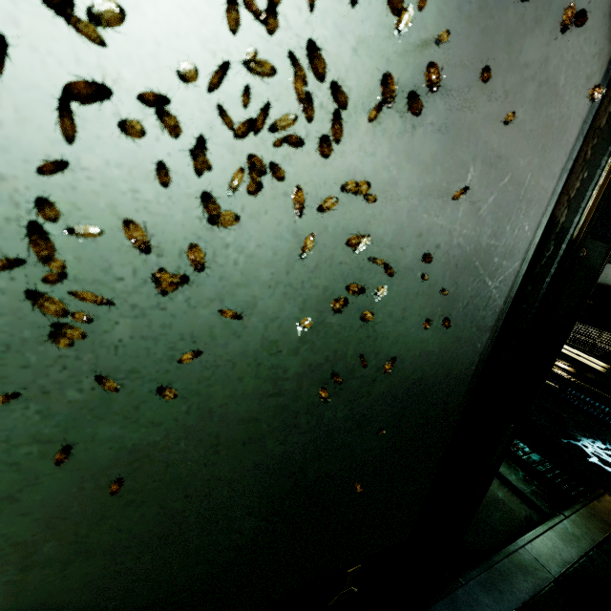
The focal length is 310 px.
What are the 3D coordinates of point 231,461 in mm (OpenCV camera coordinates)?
(-151, 319, 625)

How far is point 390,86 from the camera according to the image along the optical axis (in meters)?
0.36

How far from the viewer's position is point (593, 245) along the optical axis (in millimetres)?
969

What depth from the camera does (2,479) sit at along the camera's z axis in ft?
1.45

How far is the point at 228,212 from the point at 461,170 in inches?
20.1

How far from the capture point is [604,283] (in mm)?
8766

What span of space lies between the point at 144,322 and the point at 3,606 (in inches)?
22.1

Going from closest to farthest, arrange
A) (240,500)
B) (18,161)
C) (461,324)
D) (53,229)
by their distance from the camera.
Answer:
(18,161)
(53,229)
(240,500)
(461,324)

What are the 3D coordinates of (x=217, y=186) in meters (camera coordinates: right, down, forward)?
(-0.12, -0.17, 0.42)

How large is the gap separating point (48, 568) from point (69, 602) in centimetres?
12

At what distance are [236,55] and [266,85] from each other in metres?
0.05

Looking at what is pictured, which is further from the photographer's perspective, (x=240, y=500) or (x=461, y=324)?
(x=461, y=324)

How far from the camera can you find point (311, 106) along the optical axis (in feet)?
1.10

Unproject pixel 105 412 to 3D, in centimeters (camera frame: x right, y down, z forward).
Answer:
(-31, 17, 47)

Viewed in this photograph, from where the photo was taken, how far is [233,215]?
0.34 meters

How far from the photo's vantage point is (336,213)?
0.52 m

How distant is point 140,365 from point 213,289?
16cm

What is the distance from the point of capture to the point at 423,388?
838 mm

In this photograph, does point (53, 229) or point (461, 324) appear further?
point (461, 324)

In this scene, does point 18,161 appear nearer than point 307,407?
Yes

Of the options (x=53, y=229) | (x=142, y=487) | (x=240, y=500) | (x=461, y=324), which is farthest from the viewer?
(x=461, y=324)

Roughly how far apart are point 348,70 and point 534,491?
4315 mm

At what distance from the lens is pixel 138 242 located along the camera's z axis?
0.31 meters
